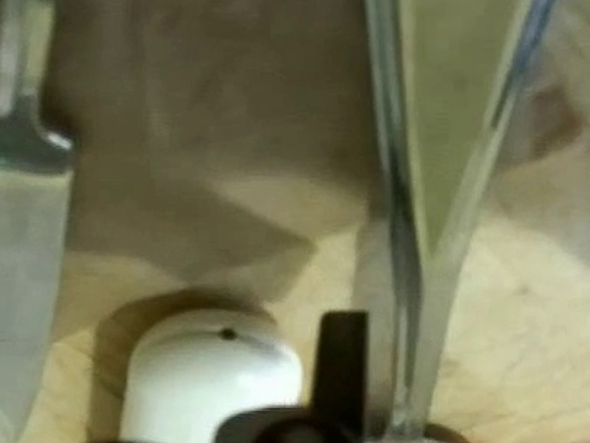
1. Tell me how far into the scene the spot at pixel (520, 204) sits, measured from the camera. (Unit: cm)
16.1 centimeters
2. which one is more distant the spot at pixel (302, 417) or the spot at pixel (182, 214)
the spot at pixel (182, 214)
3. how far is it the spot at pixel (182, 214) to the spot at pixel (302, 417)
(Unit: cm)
4.7 centimeters
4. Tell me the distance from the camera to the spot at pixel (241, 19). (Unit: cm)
13.1 centimeters
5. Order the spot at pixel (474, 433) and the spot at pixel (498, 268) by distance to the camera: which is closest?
the spot at pixel (498, 268)
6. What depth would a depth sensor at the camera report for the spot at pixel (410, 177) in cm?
15.1 centimeters
